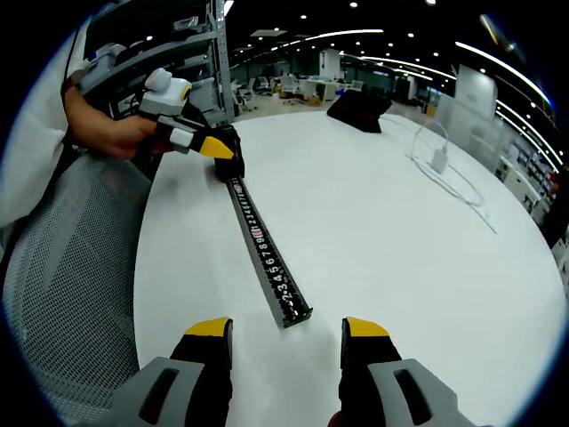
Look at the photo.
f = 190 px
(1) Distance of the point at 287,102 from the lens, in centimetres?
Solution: 355.3cm.
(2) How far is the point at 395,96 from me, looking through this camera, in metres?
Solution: 3.835m.
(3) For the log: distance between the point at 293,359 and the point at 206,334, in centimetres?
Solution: 8.5cm.
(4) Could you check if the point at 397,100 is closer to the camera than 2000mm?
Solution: Nope.
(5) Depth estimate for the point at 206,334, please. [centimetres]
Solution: 7.9cm.
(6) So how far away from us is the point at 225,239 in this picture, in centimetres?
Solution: 21.1cm.
